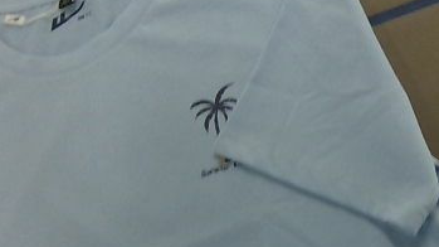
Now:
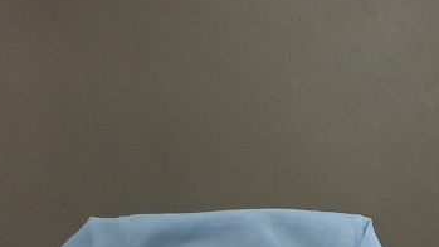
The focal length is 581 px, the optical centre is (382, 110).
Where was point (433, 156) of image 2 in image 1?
out of view
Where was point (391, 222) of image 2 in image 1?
out of view
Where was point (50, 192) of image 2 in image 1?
out of view
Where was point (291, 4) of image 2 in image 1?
out of view
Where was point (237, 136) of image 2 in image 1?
out of view
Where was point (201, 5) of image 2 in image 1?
out of view
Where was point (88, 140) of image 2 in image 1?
out of view
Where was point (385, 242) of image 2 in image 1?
out of view
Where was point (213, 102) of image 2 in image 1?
out of view
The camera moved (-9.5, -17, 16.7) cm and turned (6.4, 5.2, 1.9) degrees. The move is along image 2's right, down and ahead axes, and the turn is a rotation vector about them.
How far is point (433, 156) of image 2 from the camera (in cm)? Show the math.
Same point in image 1: out of view, so can't triangulate
Estimated depth ≈ 37.5 cm
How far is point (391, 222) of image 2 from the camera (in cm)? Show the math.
Same point in image 1: out of view, so can't triangulate
Estimated depth ≈ 35.9 cm
